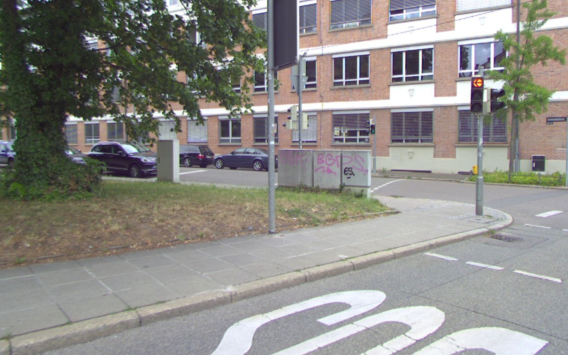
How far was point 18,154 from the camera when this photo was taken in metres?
7.89

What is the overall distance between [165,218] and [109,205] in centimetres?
143

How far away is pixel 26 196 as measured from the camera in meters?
7.80

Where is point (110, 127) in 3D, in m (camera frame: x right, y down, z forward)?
(-16.28, -4.53, 39.00)

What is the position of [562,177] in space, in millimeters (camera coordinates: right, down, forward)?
(12487, -16, 19334)

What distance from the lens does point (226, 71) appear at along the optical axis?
32.1 feet

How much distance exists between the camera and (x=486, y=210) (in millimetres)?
10712

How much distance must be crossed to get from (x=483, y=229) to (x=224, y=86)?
6.79 meters

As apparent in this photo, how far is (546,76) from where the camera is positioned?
73.8 feet

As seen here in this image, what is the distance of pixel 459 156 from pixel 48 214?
23.0 metres

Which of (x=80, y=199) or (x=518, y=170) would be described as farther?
(x=518, y=170)

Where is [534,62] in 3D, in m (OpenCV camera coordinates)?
(13.39, -5.96, 22.67)

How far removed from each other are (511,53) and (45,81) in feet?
65.7

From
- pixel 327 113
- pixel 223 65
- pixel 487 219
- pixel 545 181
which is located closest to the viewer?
pixel 223 65

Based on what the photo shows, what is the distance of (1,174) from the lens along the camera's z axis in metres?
8.02

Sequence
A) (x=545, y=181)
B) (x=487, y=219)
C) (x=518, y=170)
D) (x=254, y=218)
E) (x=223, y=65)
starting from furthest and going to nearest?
(x=518, y=170) > (x=545, y=181) > (x=487, y=219) > (x=223, y=65) > (x=254, y=218)

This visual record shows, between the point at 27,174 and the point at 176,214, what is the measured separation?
10.8 ft

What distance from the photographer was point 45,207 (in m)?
7.01

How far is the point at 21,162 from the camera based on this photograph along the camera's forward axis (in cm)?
799

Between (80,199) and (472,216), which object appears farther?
(472,216)

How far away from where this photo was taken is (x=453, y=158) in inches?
982

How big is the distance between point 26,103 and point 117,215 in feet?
10.3

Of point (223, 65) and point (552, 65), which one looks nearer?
point (223, 65)
